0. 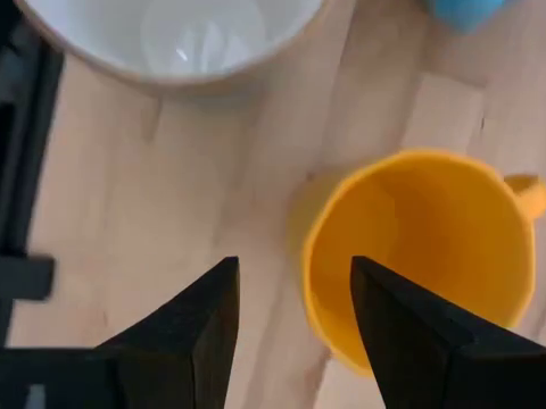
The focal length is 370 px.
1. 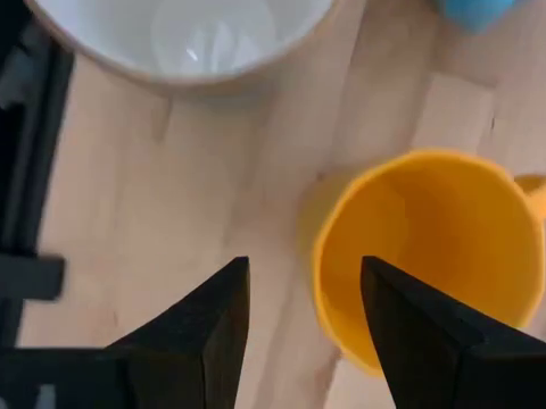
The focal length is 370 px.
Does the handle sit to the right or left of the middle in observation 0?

right

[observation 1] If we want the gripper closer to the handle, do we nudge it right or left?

right

